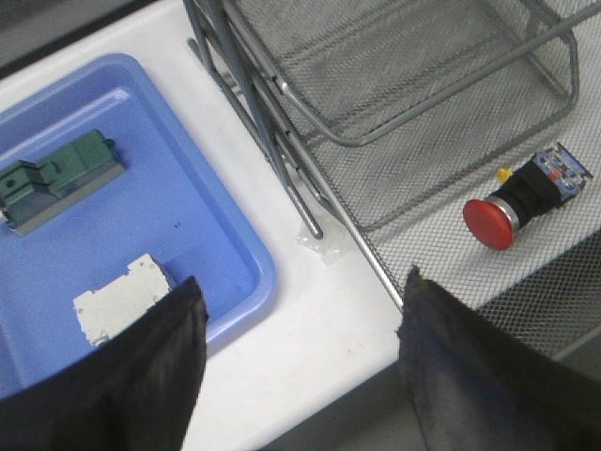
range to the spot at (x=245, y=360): 393 mm
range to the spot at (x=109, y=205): 461 mm
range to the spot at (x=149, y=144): 486 mm
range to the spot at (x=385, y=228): 428 mm
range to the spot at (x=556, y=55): 424 mm
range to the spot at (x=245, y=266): 421 mm
